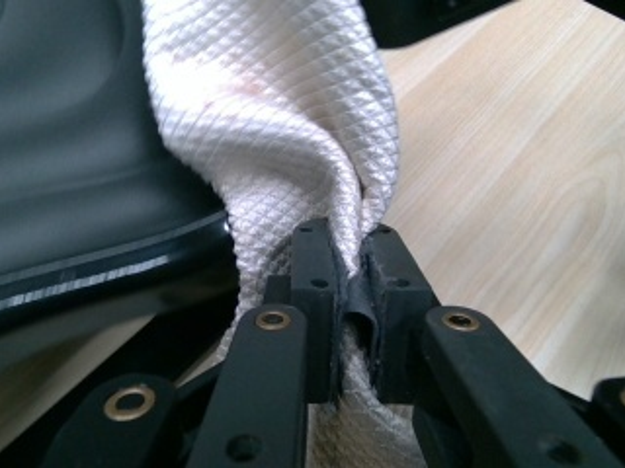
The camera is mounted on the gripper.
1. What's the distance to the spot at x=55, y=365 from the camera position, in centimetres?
18.8 centimetres
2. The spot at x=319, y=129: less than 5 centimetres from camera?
No
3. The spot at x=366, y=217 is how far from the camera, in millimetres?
108 millimetres
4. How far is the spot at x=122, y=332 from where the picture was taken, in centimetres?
19.8 centimetres
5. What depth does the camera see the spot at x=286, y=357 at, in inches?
2.4 inches
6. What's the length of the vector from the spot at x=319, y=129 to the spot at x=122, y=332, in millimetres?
150 millimetres
